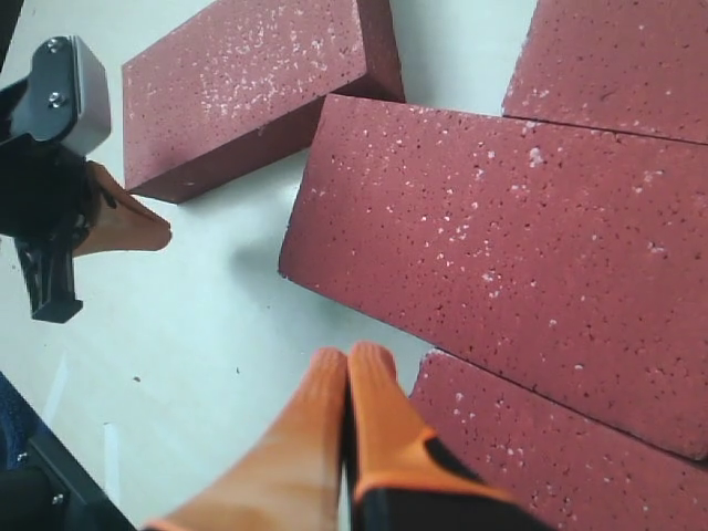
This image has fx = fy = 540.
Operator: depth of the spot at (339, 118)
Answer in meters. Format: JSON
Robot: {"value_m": 0.32}
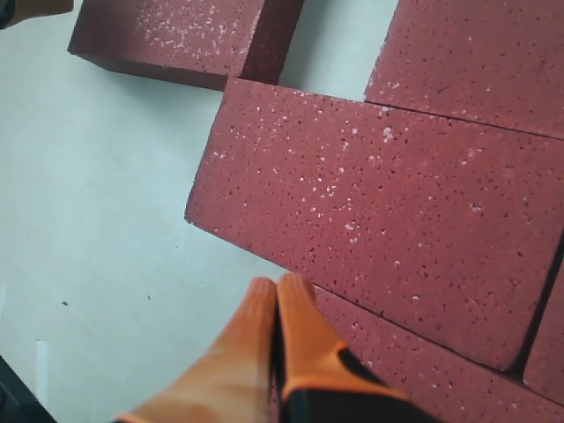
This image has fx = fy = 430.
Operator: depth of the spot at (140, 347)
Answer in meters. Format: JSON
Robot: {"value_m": 0.40}
